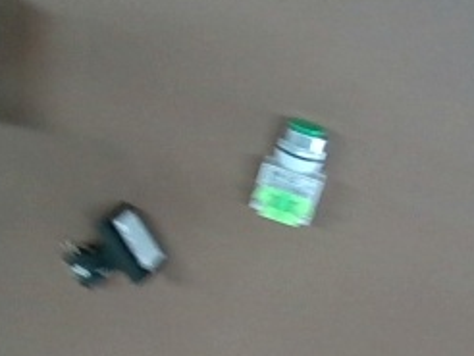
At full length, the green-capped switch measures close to 65 millimeters.
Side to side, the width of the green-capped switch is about 41 millimeters.
